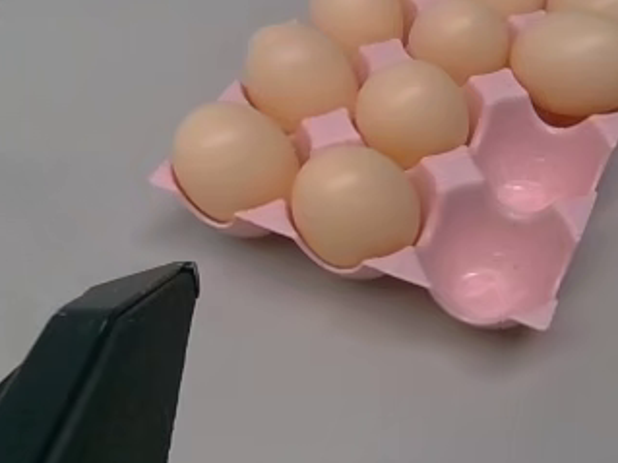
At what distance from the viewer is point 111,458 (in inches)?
2.89

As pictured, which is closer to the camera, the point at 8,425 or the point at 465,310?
the point at 8,425

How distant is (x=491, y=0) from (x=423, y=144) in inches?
3.54

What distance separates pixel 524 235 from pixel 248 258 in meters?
0.089

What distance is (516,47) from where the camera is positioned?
0.875ft

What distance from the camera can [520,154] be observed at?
0.861 feet

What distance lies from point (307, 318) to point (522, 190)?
0.283 feet

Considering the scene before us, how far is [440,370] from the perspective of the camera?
0.220m

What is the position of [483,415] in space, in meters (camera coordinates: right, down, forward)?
(0.049, 0.051, 0.209)

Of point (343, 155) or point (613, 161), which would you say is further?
point (613, 161)

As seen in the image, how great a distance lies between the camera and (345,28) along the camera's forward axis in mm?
289

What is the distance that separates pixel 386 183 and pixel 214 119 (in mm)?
59

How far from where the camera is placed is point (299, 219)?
226 millimetres

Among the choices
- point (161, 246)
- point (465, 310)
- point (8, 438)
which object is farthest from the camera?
point (161, 246)

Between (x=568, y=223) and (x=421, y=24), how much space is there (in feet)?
0.319

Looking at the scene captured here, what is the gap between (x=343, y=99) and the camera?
0.265 m

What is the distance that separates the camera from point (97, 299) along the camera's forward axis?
0.279ft

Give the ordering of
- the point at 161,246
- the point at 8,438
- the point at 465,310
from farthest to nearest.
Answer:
the point at 161,246, the point at 465,310, the point at 8,438

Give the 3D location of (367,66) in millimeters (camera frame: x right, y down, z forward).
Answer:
(21, -60, 278)

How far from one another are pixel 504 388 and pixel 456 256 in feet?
0.143

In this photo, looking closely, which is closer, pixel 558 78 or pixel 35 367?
pixel 35 367

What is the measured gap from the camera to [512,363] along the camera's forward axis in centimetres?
22.0

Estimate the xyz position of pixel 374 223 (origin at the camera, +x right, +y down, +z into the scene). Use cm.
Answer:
(2.0, -0.2, 22.5)
